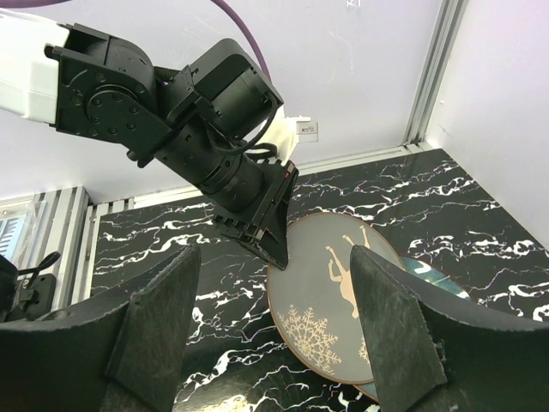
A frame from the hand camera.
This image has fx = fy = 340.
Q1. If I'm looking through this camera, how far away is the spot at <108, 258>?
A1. 53.8 centimetres

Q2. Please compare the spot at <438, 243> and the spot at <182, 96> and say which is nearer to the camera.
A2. the spot at <182, 96>

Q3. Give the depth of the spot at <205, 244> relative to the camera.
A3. 55.4 centimetres

